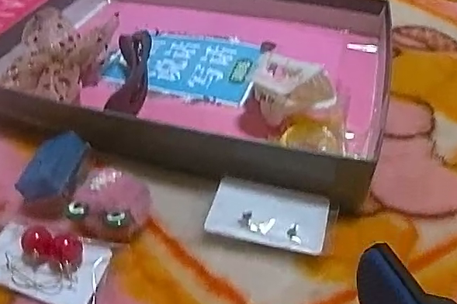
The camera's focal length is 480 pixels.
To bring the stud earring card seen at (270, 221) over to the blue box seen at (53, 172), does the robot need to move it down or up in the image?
up
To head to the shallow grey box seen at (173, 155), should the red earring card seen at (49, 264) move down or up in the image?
up
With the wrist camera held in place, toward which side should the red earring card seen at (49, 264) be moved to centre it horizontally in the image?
right
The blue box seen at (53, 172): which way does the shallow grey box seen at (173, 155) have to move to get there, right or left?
left
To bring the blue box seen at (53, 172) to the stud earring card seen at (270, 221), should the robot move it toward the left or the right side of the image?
right
